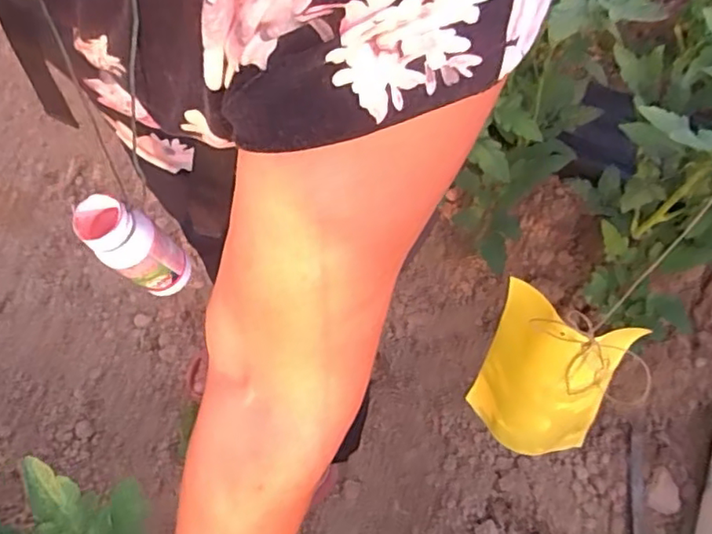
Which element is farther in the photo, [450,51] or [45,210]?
[45,210]

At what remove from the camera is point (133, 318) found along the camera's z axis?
123.2cm

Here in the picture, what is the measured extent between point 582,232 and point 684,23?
0.603 meters

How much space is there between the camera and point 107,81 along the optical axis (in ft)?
1.307

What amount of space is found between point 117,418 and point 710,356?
3.520ft

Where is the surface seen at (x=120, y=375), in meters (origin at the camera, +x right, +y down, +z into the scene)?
(-0.461, 0.213, 1.157)

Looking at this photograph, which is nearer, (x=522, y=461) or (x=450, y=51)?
(x=450, y=51)

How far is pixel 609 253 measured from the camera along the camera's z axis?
1.048 m

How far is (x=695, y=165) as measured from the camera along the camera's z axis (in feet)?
2.810

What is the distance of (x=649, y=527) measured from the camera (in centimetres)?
96.8

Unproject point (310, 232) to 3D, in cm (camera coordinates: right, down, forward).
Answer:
(-1.7, -1.3, 22.7)

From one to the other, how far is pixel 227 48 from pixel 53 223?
4.324 feet

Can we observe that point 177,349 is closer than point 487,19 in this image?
No

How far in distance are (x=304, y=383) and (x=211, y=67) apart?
0.474ft

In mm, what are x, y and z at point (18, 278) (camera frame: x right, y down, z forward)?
(-718, 24, 1250)

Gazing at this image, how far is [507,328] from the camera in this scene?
30.09 inches

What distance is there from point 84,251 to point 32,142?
0.343m

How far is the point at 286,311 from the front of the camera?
0.254 meters

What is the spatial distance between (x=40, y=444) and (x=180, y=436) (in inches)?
9.35

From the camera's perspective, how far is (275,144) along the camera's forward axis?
0.699ft

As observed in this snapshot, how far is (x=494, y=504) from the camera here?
0.964 m

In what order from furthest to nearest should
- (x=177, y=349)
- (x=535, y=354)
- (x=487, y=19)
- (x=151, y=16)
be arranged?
(x=177, y=349)
(x=535, y=354)
(x=151, y=16)
(x=487, y=19)

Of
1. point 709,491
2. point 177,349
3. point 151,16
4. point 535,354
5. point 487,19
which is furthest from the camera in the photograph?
point 177,349
